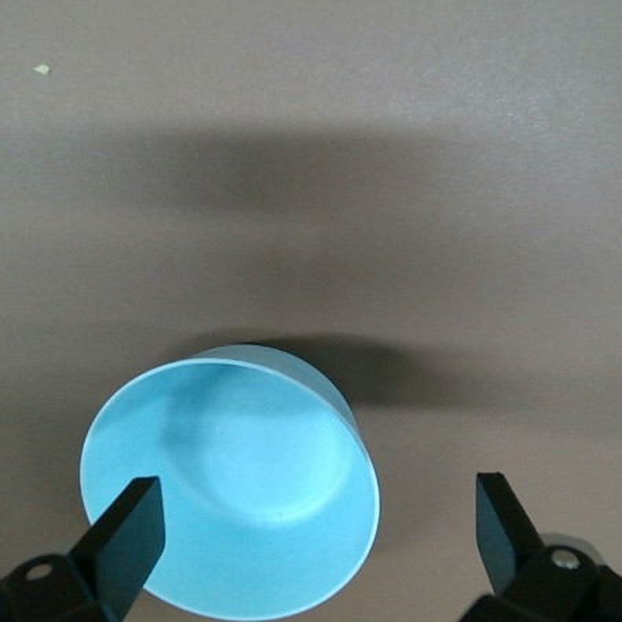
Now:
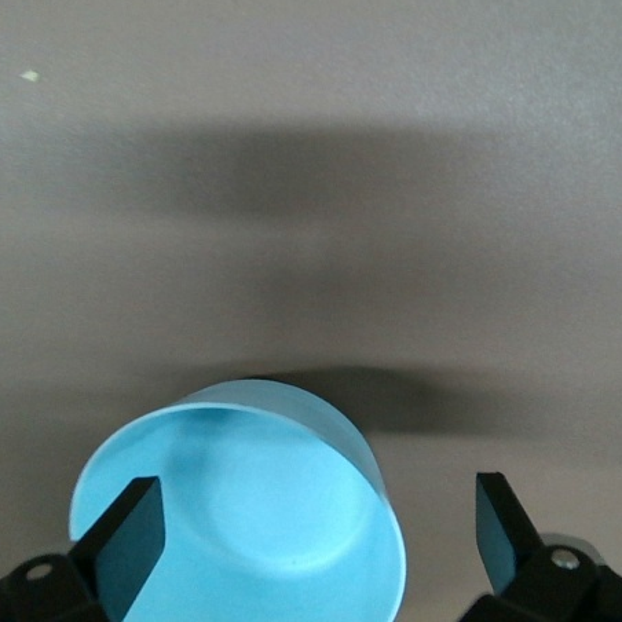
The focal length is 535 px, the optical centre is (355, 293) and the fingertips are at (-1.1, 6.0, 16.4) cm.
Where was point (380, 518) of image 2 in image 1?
[359, 470]
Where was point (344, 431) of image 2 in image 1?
[328, 388]
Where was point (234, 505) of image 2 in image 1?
[225, 461]
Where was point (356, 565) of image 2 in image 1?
[336, 514]
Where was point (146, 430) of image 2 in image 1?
[147, 388]
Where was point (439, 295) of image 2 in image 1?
[424, 279]
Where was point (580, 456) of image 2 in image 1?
[558, 425]
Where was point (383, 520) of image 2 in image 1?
[361, 473]
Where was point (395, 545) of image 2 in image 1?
[371, 495]
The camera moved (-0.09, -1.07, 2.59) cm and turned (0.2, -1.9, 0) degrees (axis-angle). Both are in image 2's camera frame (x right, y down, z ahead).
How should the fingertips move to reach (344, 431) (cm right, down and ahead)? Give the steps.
Same point in image 1: (328, 388)
Lens distortion: small
Corrected for the turn = (328, 388) rotated by (-0.2, 1.9, 0) degrees = (346, 390)
Parallax in y = 390 - 431 = -41 px
Pixels from centre = 390 - 293 = 97 px
Depth = (focal length × move down - pixels from centre × move ahead) / parallax = (535 × (-1.07) - 97 × 2.59) / (-41) = (-572.45 - 251.23) / (-41) = -823.68 / (-41) = 20.1 cm
Right of the camera = (x - centre x) × depth / focal length = (344 - 355) × 20.1 / 535 = -0.4 cm
Down from the camera = (y - centre y) × depth / focal length = (431 - 293) × 20.1 / 535 = 5.2 cm
Offset = (right, down, depth) - fingertips = (-0.4, 5.2, 20.1) - (-1.1, 6.0, 16.4) = (0.7, -0.8, 3.7) cm
Between the fingers? no
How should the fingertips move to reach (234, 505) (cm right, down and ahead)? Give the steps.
Same point in image 1: (225, 461)
Lens distortion: small
Corrected for the turn = (225, 461) rotated by (-0.2, 1.9, 0) degrees = (244, 462)
Parallax in y = 462 - 505 = -43 px
Pixels from centre = 462 - 293 = 169 px
Depth = (focal length × move down - pixels from centre × move ahead) / parallax = (535 × (-1.07) - 169 × 2.59) / (-43) = (-572.45 - 437.71) / (-43) = -1010.16 / (-43) = 23.5 cm
Right of the camera = (x - centre x) × depth / focal length = (234 - 355) × 23.5 / 535 = -5.3 cm
Down from the camera = (y - centre y) × depth / focal length = (505 - 293) × 23.5 / 535 = 9.3 cm
Offset = (right, down, depth) - fingertips = (-5.3, 9.3, 23.5) - (-1.1, 6.0, 16.4) = (-4.2, 3.3, 7.1) cm
Between the fingers? no
